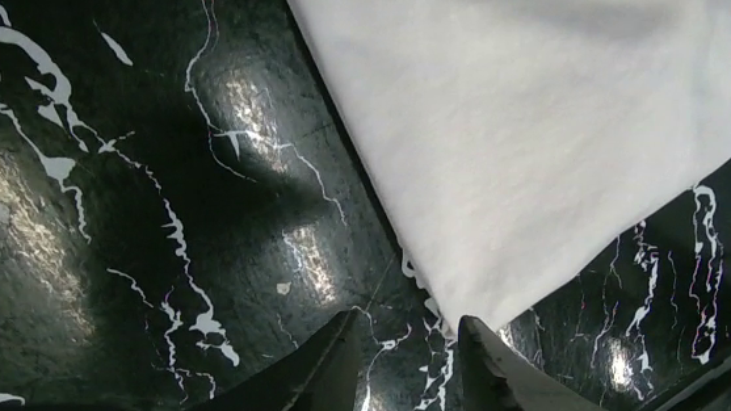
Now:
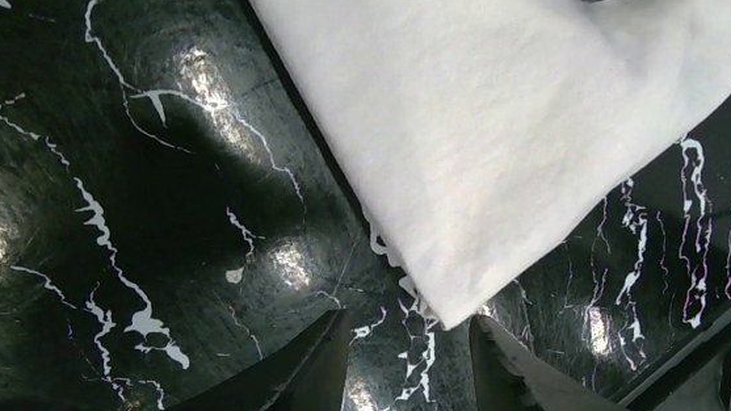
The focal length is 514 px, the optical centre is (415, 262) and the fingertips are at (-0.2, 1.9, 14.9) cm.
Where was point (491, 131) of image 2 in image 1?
[513, 179]
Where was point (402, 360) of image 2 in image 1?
[423, 373]
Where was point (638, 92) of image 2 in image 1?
[650, 148]
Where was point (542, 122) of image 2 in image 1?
[560, 173]
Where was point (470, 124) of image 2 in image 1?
[494, 171]
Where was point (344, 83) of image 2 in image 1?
[388, 134]
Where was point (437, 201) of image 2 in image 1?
[462, 236]
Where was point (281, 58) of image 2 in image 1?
[338, 109]
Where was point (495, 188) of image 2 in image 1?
[514, 228]
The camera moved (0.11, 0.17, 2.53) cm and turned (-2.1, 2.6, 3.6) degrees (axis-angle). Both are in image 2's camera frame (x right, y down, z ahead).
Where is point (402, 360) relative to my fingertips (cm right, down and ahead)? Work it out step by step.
In image 1: (423, 373)
Lens distortion: small
With the camera's turn undone = (423, 373) rotated by (2.1, -2.6, -3.6) degrees = (406, 353)
Disparity in y = 353 - 360 = -7 px, too small to triangulate
Depth: about 22.3 cm
Right of the camera = (x - centre x) * depth / focal length = (402 - 415) * 22.3 / 514 = -0.6 cm
Down from the camera = (y - centre y) * depth / focal length = (360 - 262) * 22.3 / 514 = 4.3 cm
From the fingertips = (right, down, depth) - fingertips = (-0.6, 4.3, 22.3) - (-0.2, 1.9, 14.9) = (-0.4, 2.4, 7.4) cm
Between the fingers? no
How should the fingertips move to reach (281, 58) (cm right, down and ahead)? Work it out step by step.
In image 1: (338, 109)
Lens distortion: small
With the camera's turn undone = (338, 109) rotated by (2.1, -2.6, -3.6) degrees = (303, 93)
Disparity in y = 93 - 58 = 35 px
Pixels from centre = 93 - 262 = -169 px
Depth = (focal length * move down - pixels from centre * move ahead) / disparity = (514 * 0.17 - (-169) * 2.53) / 35 = (87.38 - (-427.57)) / 35 = 514.95 / 35 = 14.7 cm
Right of the camera = (x - centre x) * depth / focal length = (281 - 415) * 14.7 / 514 = -3.8 cm
Down from the camera = (y - centre y) * depth / focal length = (58 - 262) * 14.7 / 514 = -5.8 cm
From the fingertips = (right, down, depth) - fingertips = (-3.8, -5.8, 14.7) - (-0.2, 1.9, 14.9) = (-3.6, -7.7, -0.2) cm
Between the fingers? no
